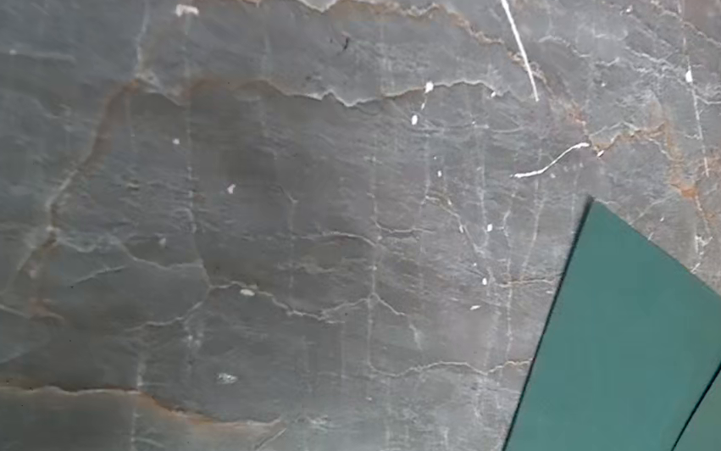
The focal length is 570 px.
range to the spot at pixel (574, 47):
181 millimeters
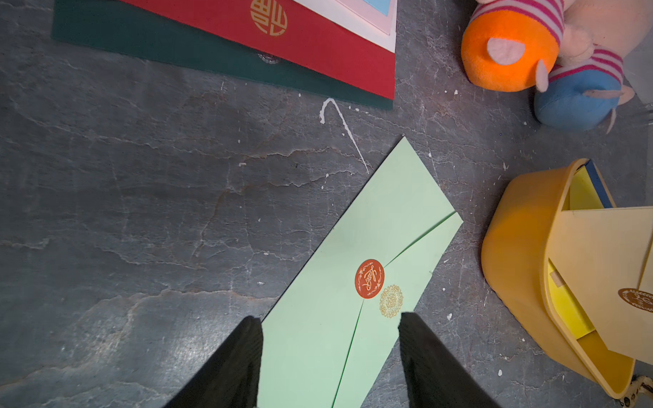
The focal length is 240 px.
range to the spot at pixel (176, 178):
146 millimeters
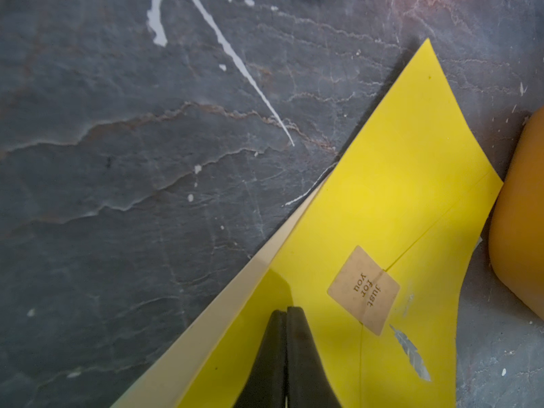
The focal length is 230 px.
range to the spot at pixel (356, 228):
110 millimeters
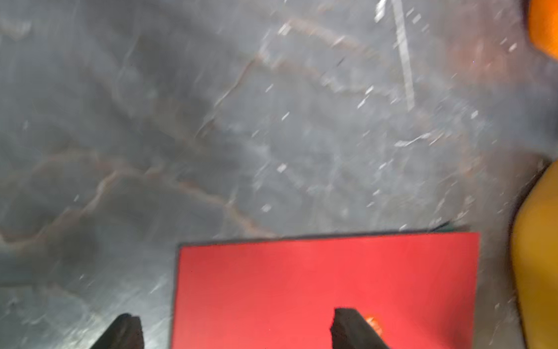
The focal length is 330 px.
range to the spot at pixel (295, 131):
160 millimeters
